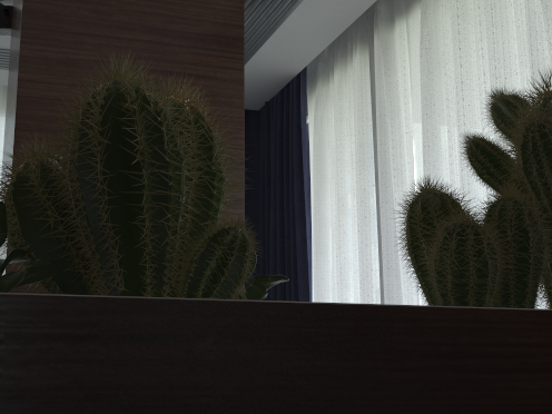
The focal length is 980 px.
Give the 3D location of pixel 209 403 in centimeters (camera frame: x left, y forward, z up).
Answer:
(4, 56, -11)

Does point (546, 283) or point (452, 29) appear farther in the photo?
point (452, 29)

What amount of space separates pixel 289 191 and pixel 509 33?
1.78 m

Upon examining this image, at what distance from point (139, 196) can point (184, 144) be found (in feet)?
0.34

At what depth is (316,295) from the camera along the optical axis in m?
4.54

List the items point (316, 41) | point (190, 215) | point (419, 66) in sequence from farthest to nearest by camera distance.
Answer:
point (316, 41) > point (419, 66) > point (190, 215)

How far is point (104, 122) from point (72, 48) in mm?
2861

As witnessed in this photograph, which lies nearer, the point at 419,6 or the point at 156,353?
the point at 156,353

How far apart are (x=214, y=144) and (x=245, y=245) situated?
0.09m

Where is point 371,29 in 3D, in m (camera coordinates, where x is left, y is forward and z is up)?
(-0.41, 4.24, 0.77)

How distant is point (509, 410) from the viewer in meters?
0.62

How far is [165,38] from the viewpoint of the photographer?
3483 mm

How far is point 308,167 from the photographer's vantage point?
5.22 m

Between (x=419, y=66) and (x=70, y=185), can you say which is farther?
(x=419, y=66)

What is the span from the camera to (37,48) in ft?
10.9

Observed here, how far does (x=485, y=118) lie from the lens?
3.31 meters

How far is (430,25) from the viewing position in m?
3.67

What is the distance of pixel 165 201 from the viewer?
608 millimetres

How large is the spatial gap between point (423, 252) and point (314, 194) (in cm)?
387

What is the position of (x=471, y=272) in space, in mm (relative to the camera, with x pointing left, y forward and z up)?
(-136, 684, -45)

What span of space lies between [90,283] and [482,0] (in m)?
2.99

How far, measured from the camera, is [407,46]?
3.93 meters

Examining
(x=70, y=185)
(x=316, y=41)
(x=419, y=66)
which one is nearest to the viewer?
(x=70, y=185)
